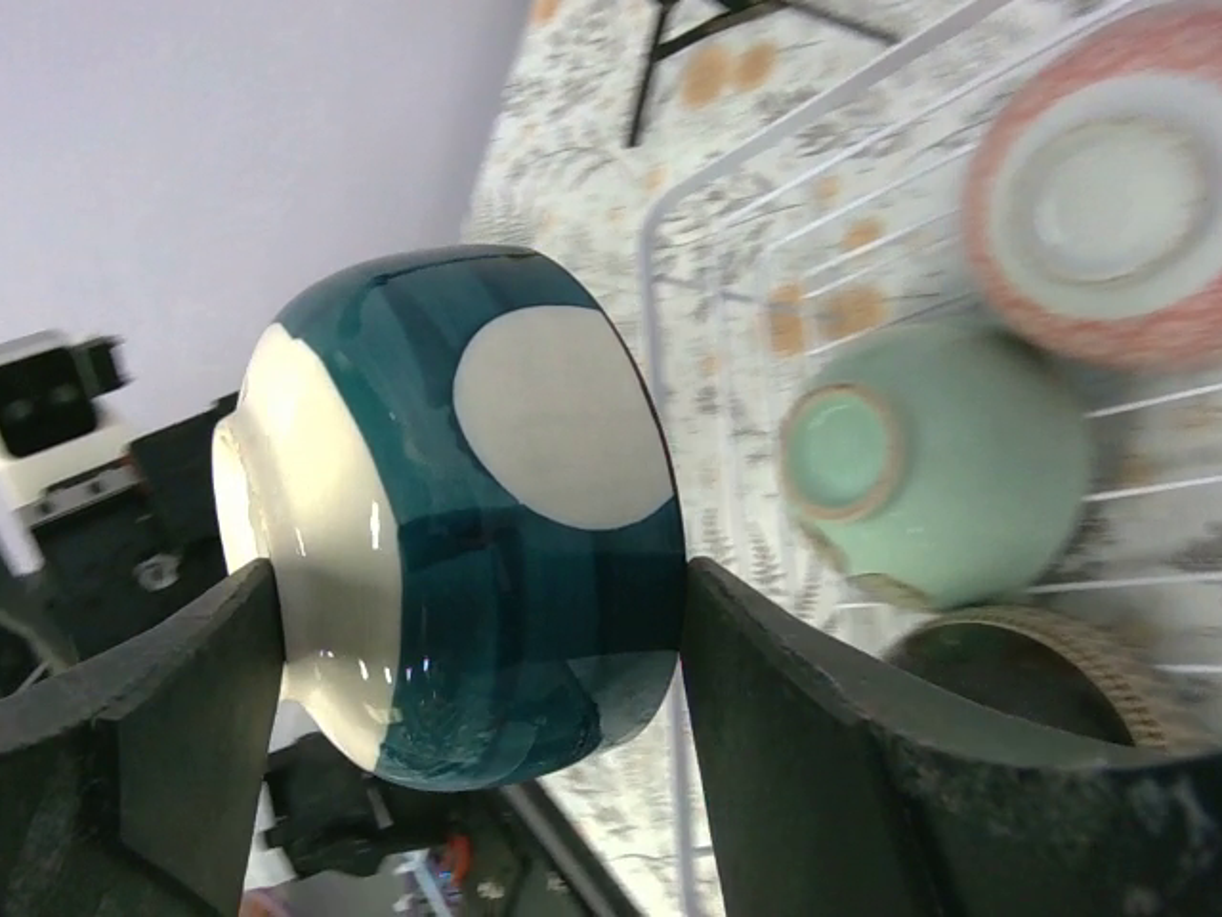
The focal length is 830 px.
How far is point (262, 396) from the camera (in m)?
0.147
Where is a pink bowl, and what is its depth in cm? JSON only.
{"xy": [1125, 218], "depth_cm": 23.2}
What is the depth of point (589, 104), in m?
0.608
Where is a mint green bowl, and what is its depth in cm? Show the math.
Pixel: (934, 430)
Endpoints: (834, 359), (1045, 570)
Apparent size = √((1045 - 834)² + (570 - 359)²) = 298 px
True size ≈ 10.6 cm
Distance = focal length · true size / apparent size = 830 · 10.6 / 298 = 29.5 cm
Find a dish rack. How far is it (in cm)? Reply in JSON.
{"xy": [799, 243], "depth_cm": 43.8}
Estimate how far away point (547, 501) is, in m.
0.127
